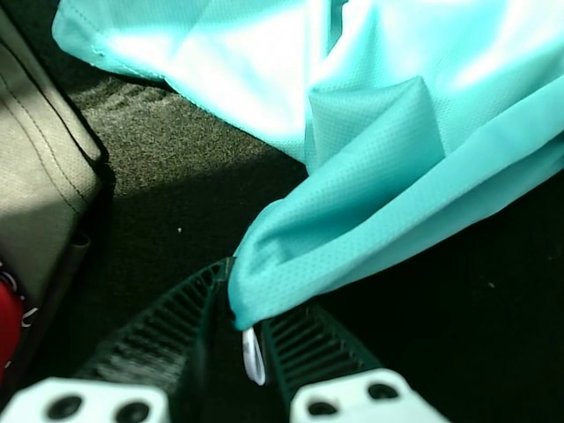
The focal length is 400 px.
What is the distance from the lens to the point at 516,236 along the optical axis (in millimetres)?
184

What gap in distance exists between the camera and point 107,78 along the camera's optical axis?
0.596ft

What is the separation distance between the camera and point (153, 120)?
0.607 feet

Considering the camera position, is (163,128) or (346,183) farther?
(163,128)

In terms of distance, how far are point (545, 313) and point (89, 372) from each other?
0.657 ft

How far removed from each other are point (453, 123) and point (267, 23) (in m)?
0.09

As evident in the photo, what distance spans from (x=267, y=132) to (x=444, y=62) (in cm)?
7.7

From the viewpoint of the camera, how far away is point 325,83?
16.3cm

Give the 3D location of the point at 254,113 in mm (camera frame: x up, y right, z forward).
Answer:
(39, -8, 170)

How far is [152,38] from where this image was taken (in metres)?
0.17

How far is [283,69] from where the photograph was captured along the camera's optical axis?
16.6cm

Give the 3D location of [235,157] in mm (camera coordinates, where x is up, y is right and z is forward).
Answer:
(22, -17, 186)

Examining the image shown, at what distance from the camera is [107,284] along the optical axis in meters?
0.20

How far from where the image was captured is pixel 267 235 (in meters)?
0.13

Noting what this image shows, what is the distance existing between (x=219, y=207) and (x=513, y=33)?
0.14m

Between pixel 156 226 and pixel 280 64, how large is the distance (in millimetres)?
96

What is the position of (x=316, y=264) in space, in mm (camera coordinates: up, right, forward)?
(-17, 13, 114)

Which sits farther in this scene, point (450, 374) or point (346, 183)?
point (450, 374)

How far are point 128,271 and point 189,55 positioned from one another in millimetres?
108

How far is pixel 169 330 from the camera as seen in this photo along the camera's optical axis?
9.5cm
